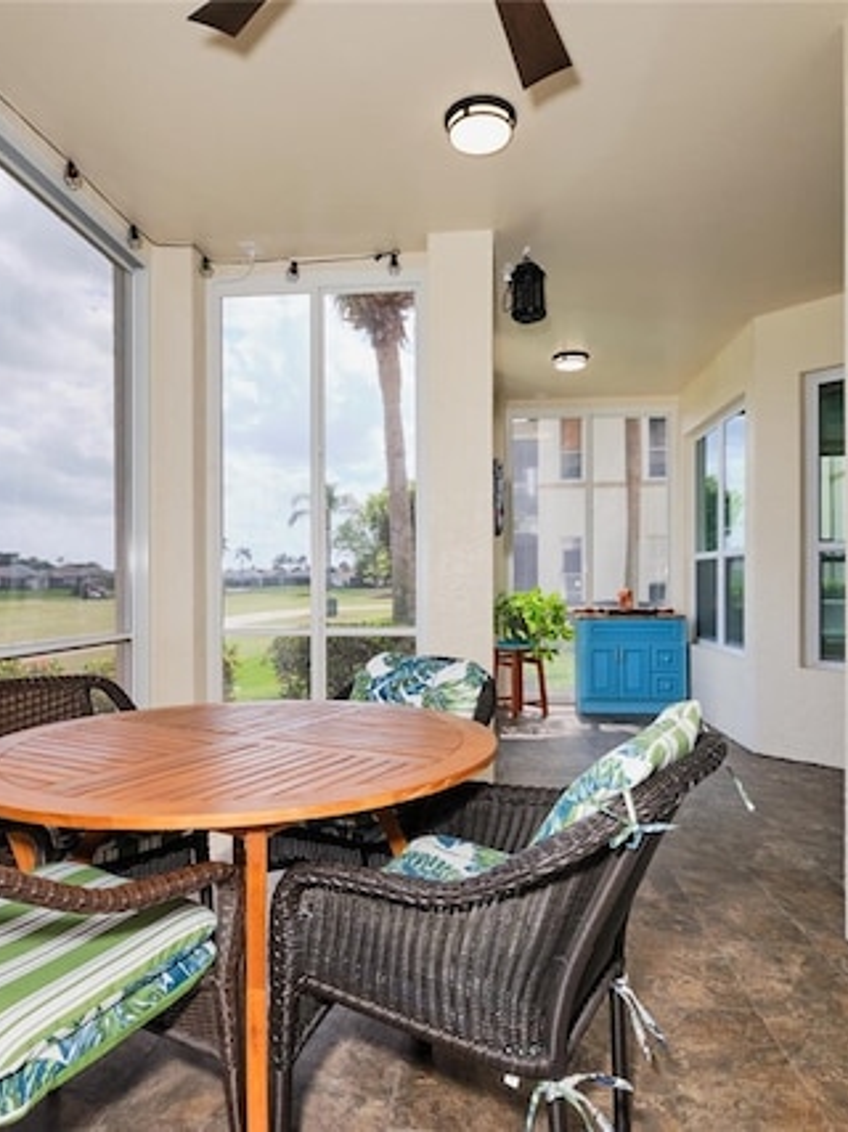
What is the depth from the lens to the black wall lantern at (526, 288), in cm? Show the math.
Edges: (526, 251), (527, 325)
True size across the line of sight: about 34.1 cm
Size in pixels = sqrt((527 - 526)^2 + (325 - 251)^2) = 74 px
Focal length: about 740 px
Distance from the camera = focal length * true size / size in pixels = 740 * 34.1 / 74 = 341.0 cm
